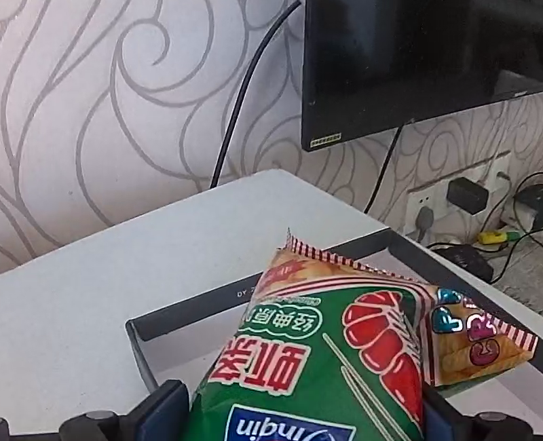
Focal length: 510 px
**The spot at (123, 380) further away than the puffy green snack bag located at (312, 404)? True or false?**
True

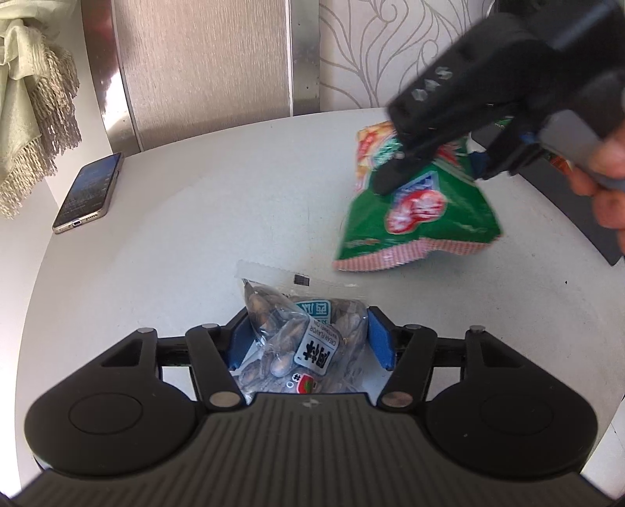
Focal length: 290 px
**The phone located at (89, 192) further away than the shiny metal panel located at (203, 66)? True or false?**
False

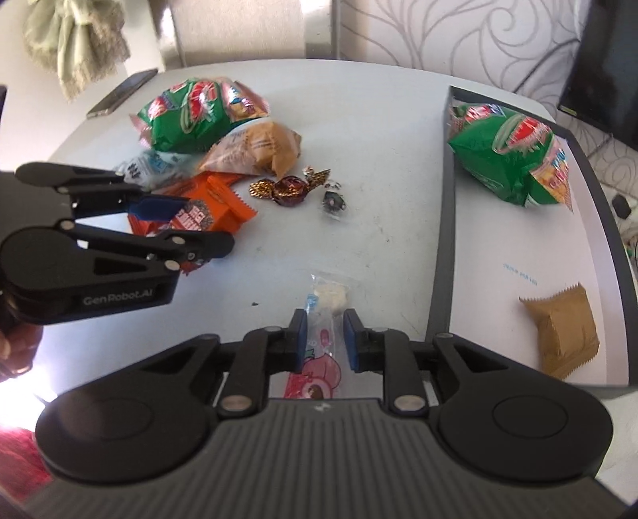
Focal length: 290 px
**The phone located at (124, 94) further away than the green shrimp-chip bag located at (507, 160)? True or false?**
True

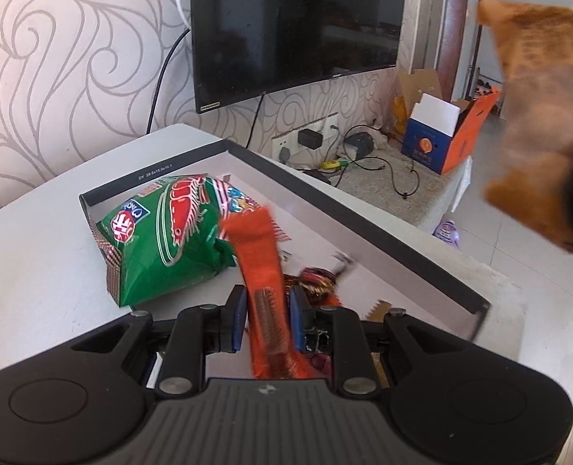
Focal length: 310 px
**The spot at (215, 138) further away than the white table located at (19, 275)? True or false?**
True

